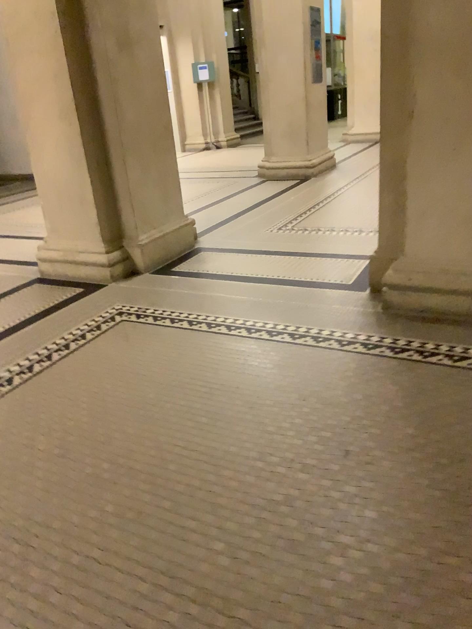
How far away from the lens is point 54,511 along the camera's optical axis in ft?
5.46

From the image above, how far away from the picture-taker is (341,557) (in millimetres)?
1393

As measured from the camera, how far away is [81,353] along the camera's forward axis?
2746mm

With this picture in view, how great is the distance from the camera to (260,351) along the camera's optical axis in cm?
254

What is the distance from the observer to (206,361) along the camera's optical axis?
8.23ft

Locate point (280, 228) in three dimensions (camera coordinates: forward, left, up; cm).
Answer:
(464, -40, 70)

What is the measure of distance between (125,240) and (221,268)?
72 cm

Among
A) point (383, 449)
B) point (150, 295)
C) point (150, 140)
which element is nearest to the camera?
point (383, 449)

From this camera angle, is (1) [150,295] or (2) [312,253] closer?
(1) [150,295]

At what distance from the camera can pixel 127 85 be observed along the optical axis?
3.56 m

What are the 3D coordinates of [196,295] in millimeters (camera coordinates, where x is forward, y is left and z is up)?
(3346, 244, 82)

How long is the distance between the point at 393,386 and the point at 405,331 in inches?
20.3

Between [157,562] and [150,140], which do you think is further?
[150,140]

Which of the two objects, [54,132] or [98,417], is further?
[54,132]

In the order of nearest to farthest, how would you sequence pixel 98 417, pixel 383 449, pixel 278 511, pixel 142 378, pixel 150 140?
pixel 278 511 → pixel 383 449 → pixel 98 417 → pixel 142 378 → pixel 150 140

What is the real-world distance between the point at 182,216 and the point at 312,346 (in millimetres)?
2162

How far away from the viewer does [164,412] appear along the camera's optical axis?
2.13 m

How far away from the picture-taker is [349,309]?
288 centimetres

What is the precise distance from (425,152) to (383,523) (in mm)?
1839

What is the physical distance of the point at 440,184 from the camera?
2.56 metres

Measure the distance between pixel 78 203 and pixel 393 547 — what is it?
3.16 meters

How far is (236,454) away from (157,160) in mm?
2688

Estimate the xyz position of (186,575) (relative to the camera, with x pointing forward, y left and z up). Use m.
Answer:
(1.39, 0.13, -0.71)
